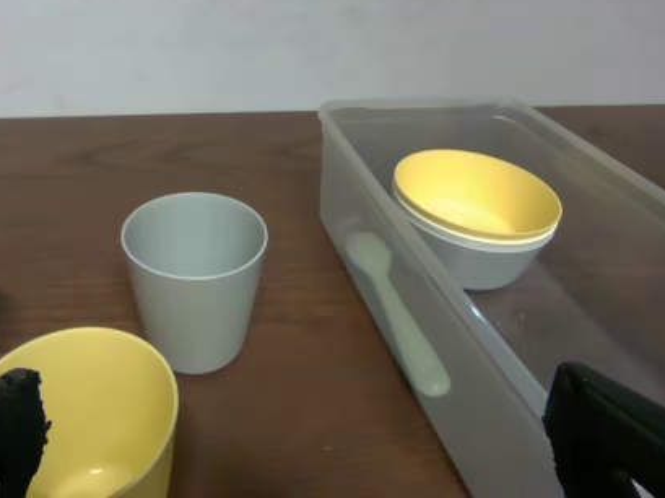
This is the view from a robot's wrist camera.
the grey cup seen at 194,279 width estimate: 6.7 centimeters
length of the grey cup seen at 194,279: 10.4 centimeters
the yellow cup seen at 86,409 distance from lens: 23.4 centimeters
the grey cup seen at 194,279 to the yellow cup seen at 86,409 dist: 7.4 centimeters
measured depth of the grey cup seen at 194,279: 25.2 centimeters
